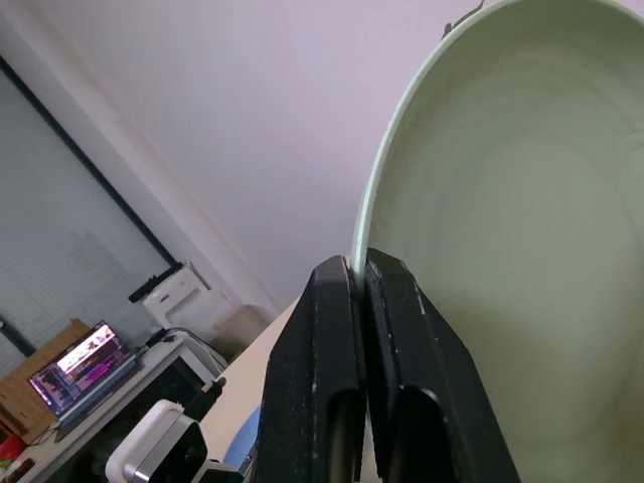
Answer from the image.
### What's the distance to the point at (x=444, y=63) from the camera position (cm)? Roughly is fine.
10cm.

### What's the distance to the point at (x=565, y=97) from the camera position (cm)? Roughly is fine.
14cm.

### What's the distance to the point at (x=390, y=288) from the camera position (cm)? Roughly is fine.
7cm.

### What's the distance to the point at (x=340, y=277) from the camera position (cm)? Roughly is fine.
8cm.

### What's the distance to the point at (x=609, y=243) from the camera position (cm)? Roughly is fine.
15cm.

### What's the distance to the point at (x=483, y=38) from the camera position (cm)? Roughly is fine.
11cm.

